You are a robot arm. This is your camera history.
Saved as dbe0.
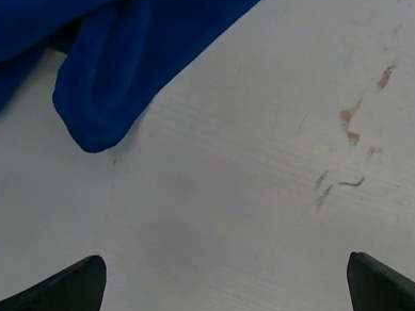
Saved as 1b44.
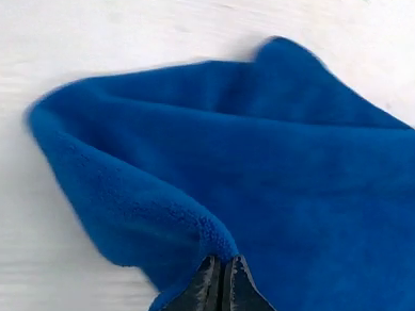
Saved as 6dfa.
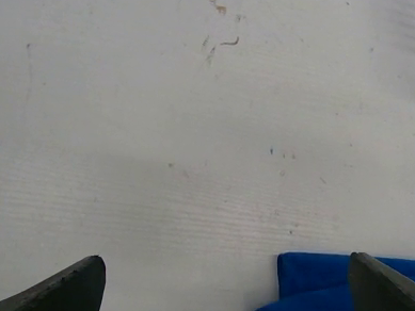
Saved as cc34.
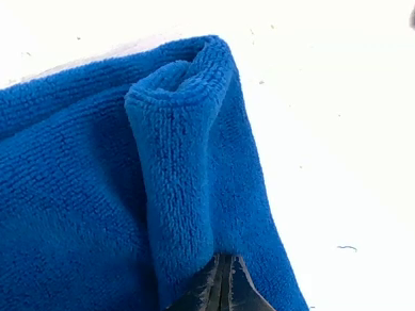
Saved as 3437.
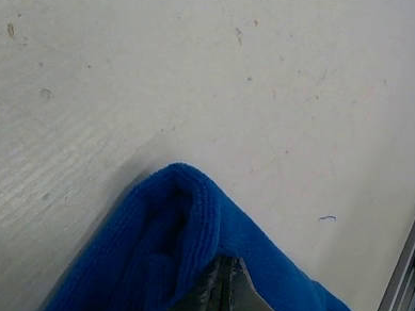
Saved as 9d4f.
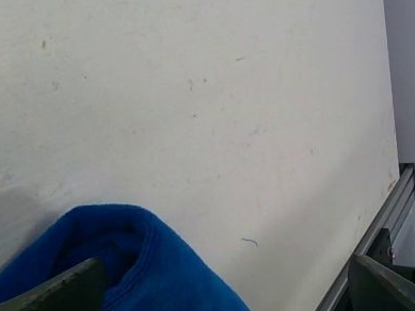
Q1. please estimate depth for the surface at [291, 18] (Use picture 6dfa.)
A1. 347 millimeters

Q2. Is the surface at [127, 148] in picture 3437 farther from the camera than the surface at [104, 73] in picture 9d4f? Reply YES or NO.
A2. NO

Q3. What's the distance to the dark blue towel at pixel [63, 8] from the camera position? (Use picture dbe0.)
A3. 197 millimeters

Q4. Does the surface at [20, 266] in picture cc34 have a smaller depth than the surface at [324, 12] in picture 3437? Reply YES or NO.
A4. YES

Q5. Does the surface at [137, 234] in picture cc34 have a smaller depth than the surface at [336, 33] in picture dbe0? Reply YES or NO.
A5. YES

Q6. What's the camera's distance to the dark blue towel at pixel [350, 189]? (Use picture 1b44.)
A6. 246 millimeters

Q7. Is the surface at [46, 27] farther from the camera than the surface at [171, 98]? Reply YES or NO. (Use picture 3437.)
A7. NO

